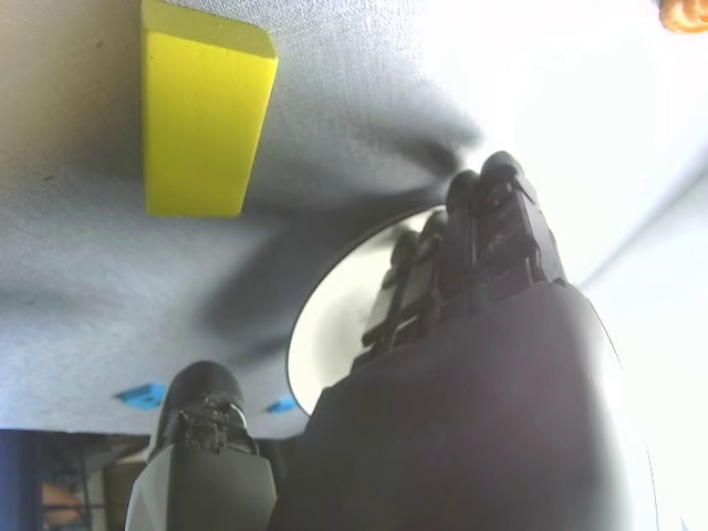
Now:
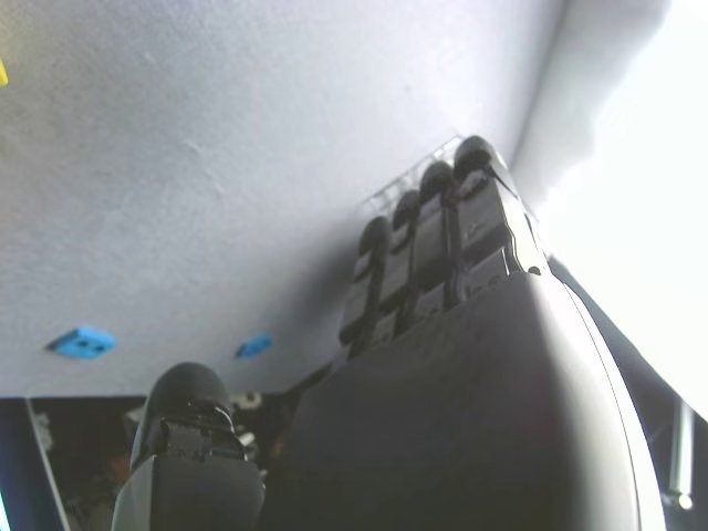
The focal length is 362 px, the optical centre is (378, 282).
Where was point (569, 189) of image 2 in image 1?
[663, 353]
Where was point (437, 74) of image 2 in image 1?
[591, 239]
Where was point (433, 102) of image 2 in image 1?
[573, 258]
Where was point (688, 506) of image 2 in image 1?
out of view
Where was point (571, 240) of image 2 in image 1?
[647, 398]
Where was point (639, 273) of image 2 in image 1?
out of view
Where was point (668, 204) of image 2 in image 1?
out of view
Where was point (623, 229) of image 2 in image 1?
out of view
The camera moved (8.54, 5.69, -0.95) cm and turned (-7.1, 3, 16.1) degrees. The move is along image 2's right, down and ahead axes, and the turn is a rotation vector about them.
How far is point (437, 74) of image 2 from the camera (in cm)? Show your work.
Same point in image 1: (591, 239)
Lens distortion: small
With the camera's turn undone = (591, 239) rotated by (7.1, -3, -16.1) degrees = (546, 139)
Disparity in x = 546 - 437 = 109 px
Pixels from centre = 546 - 378 = 168 px
Depth = (focal length * move right - pixels from centre * move ahead) / disparity = (362 * 8.54 - 168 * (-0.95)) / 109 = (3091.48 - (-159.6)) / 109 = 3251.08 / 109 = 29.8 cm
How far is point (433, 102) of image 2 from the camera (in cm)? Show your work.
Same point in image 1: (573, 258)
Lens distortion: small
With the camera's turn undone = (573, 258) rotated by (7.1, -3, -16.1) degrees = (533, 163)
Disparity in x = 533 - 433 = 100 px
Pixels from centre = 533 - 378 = 155 px
Depth = (focal length * move right - pixels from centre * move ahead) / disparity = (362 * 8.54 - 155 * (-0.95)) / 100 = (3091.48 - (-147.25)) / 100 = 3238.73 / 100 = 32.4 cm
